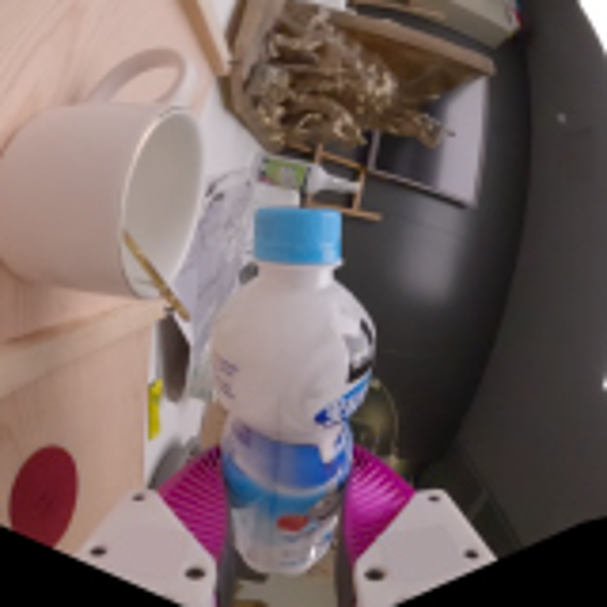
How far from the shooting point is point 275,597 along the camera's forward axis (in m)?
2.494

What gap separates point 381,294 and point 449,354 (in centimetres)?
82.6

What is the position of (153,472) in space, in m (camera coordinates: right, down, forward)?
(-0.218, 0.246, 0.403)

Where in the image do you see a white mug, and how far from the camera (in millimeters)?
[100, 195], 86 millimeters

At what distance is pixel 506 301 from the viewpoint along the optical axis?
2.494 m

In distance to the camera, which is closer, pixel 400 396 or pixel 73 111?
pixel 73 111

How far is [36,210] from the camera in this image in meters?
0.086

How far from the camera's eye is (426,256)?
240.6 cm

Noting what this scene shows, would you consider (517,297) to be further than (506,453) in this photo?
Yes

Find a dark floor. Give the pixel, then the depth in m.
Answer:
[491,275], 2.442 m

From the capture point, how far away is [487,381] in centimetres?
252.0

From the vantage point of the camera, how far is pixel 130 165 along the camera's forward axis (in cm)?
8.6

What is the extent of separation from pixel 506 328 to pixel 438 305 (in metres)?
0.685

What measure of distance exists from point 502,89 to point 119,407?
10.923 ft

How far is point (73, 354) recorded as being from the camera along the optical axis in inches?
6.41

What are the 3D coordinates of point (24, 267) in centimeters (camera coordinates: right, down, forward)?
(-11.8, -1.7, 10.3)

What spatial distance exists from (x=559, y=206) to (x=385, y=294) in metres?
1.633

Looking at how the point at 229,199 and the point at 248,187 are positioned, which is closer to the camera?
the point at 229,199

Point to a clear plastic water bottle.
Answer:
[286, 369]

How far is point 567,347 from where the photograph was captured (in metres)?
1.653
